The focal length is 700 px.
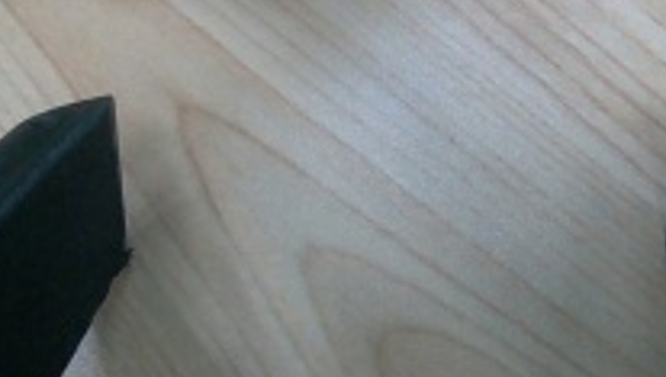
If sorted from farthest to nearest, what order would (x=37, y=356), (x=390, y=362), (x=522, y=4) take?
(x=522, y=4)
(x=390, y=362)
(x=37, y=356)

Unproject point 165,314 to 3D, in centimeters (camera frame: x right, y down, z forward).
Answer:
(-2.3, 1.7, 9.9)

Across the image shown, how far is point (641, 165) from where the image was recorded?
0.350 ft

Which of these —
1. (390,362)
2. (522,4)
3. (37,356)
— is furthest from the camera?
(522,4)

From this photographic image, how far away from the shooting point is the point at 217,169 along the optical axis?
106mm

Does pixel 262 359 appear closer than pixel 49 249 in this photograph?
No

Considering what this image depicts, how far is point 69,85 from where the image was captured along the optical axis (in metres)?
0.112

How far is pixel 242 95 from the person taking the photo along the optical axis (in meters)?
0.111

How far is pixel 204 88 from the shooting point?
111 millimetres

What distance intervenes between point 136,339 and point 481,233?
0.050 m

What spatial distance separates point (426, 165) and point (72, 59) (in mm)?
60

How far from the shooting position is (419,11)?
0.117 metres

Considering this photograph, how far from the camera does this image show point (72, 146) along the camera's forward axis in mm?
74

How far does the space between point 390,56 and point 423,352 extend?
0.047 m

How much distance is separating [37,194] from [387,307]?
0.050m

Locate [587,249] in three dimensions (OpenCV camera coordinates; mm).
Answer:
(36, 9, 102)

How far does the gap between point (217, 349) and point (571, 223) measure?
0.053m

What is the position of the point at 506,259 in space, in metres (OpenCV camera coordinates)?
(0.025, 0.010, 0.101)

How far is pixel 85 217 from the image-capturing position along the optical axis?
0.256ft

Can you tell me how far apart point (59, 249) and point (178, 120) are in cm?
4.0

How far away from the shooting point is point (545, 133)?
0.109 m
